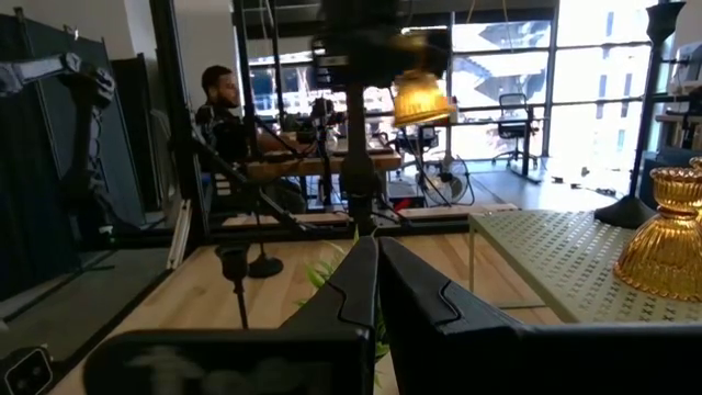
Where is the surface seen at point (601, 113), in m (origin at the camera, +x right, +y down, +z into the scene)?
(2.898, -0.960, 4.100)

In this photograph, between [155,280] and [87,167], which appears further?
[87,167]

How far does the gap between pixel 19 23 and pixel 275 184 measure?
6.445ft

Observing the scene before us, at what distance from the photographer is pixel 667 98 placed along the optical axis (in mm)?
3399

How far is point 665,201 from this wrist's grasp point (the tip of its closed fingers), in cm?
29.1

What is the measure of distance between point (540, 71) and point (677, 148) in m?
1.640

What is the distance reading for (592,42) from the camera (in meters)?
4.001

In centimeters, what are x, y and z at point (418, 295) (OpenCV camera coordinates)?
(1.3, 1.9, 7.0)

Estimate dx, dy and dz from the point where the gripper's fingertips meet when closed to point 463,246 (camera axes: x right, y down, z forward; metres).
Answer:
(0.210, 0.078, 0.593)

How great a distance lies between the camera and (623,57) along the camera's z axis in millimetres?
4004

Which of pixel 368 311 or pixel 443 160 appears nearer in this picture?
pixel 368 311

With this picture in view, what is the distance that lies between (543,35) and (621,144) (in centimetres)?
151.9

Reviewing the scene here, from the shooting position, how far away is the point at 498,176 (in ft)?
13.332

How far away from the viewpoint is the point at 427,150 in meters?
3.695

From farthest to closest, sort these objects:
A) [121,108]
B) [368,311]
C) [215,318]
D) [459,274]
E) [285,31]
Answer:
[285,31], [121,108], [459,274], [215,318], [368,311]

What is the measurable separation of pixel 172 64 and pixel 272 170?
107.3 centimetres

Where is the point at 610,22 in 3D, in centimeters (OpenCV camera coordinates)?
(289.4, -193.8, 394.9)

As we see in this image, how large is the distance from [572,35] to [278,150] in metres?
3.849

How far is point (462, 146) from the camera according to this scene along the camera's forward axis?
4.199m

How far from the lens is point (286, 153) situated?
1.945 m

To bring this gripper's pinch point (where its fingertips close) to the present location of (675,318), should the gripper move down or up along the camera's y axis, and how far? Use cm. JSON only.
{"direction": "down", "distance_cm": 6.2}

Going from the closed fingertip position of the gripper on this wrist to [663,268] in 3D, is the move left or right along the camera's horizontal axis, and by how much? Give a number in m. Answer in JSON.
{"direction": "right", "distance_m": 0.228}

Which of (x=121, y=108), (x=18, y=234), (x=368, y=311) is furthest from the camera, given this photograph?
(x=121, y=108)

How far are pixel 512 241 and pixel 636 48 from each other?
16.438ft

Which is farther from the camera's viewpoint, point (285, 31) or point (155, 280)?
point (285, 31)

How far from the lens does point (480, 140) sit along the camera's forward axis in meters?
4.180

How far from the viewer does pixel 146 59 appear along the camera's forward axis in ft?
11.249
